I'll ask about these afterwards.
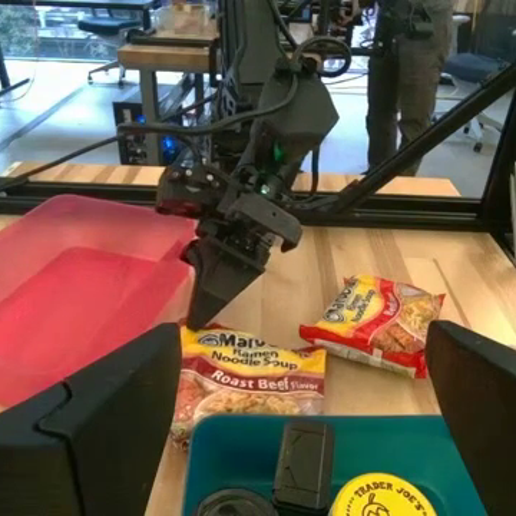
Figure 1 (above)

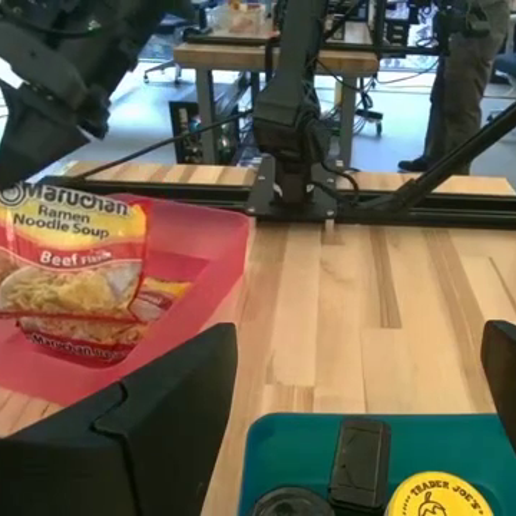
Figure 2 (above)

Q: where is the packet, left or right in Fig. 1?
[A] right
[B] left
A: [A]
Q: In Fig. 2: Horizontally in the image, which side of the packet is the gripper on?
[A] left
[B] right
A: [B]
